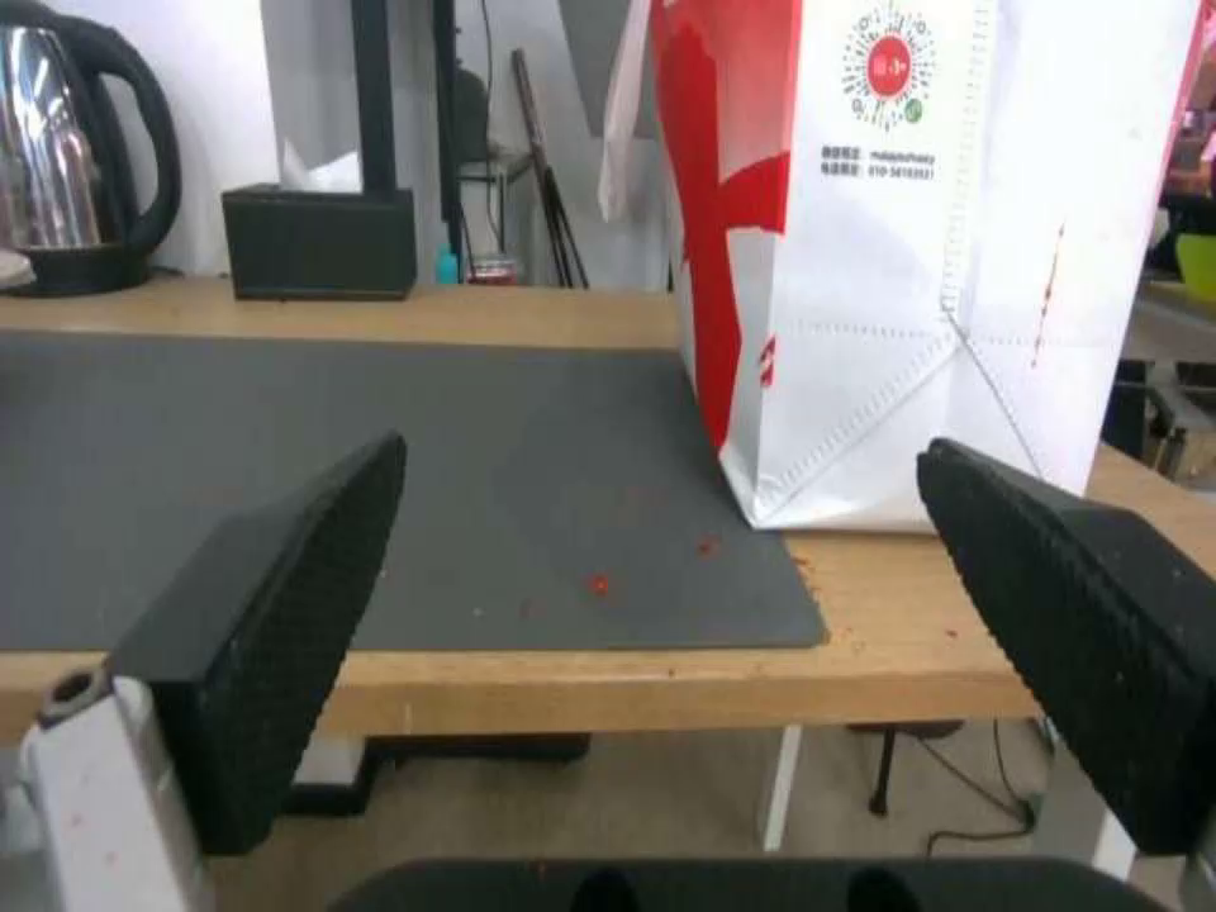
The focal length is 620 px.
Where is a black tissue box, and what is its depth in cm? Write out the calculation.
Location: (298, 245)
Endpoints: (226, 240), (414, 243)
Size in pixels = √((414 − 226)² + (243 − 240)²) = 188 px
Actual size ≈ 21.3 cm
Depth = focal length × actual size ÷ size in pixels = 620 × 21.3 ÷ 188 = 70.2 cm
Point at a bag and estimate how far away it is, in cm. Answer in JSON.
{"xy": [913, 188], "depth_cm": 30.4}
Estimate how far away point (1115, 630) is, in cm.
7.8
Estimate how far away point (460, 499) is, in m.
0.37
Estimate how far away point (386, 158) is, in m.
0.92
